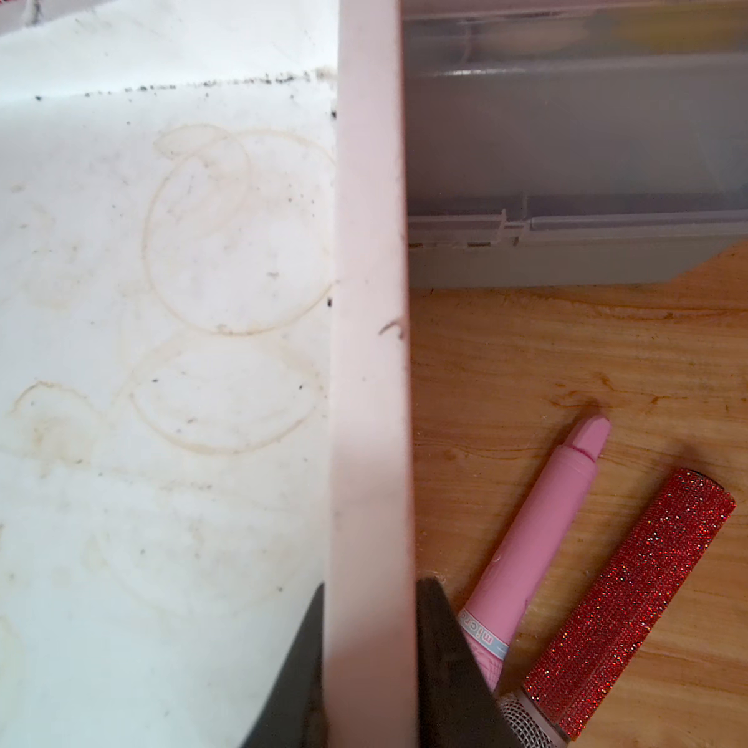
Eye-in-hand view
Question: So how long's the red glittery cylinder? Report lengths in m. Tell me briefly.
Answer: About 0.182 metres.

